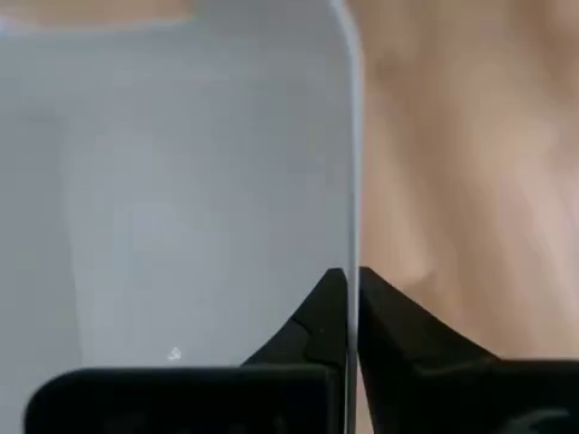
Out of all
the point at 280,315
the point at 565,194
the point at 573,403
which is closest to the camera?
the point at 573,403

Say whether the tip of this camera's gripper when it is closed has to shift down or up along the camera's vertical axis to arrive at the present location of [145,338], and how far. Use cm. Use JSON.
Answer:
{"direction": "down", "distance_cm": 4.8}

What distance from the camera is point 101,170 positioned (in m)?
0.226

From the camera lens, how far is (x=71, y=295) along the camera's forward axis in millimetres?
225

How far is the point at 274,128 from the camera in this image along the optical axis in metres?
0.228

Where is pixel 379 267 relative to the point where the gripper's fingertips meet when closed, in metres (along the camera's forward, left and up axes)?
(0.118, -0.035, -0.010)

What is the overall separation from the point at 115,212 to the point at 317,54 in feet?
0.486

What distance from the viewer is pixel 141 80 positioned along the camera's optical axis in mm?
225

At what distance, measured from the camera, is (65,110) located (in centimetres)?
22.5

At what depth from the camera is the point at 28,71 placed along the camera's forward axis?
223 mm

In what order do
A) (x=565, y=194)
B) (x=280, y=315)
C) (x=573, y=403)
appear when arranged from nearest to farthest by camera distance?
(x=573, y=403)
(x=280, y=315)
(x=565, y=194)

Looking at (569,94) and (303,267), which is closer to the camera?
(303,267)

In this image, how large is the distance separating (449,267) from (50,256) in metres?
0.231

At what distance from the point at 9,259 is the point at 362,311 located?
22.0cm

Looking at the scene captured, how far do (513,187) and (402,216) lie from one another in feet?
0.258

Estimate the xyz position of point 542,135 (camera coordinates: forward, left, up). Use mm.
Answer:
(246, -166, 54)

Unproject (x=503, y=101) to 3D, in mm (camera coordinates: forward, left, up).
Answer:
(245, -139, 75)

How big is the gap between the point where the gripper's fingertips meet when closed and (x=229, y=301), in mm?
127

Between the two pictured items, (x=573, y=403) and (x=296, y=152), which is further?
(x=296, y=152)

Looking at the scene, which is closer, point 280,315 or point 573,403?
point 573,403

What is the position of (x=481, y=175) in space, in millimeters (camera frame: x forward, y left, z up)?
(239, -121, 26)

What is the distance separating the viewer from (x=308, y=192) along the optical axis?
0.746 ft

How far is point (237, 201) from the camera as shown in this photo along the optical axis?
22.6 cm

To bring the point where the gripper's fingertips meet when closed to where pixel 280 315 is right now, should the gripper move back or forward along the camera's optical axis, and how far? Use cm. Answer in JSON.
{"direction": "forward", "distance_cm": 11.2}

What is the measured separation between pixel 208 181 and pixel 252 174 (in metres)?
0.025

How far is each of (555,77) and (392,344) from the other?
272mm

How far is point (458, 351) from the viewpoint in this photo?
0.061 meters
